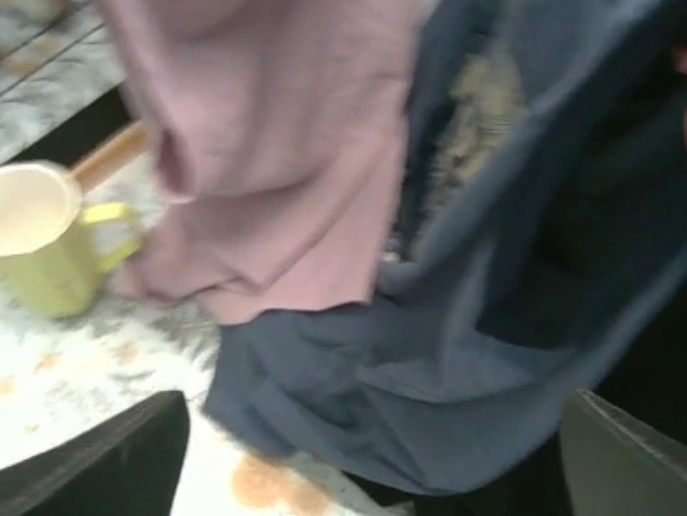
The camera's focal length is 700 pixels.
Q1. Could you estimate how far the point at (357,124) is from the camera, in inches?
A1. approximately 20.8 inches

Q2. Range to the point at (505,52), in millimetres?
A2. approximately 407 millimetres

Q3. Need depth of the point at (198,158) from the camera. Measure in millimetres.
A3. approximately 450 millimetres

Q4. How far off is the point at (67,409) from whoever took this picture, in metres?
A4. approximately 0.540 metres

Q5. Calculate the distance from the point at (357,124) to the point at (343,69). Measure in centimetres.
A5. approximately 4.4 centimetres

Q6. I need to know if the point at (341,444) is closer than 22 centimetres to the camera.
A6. no

